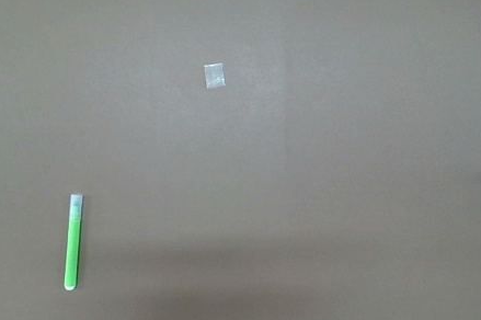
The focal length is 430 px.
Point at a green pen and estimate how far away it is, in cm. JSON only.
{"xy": [75, 203], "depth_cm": 57.6}
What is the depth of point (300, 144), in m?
0.561
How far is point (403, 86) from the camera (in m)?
0.549
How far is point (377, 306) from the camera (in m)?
0.586
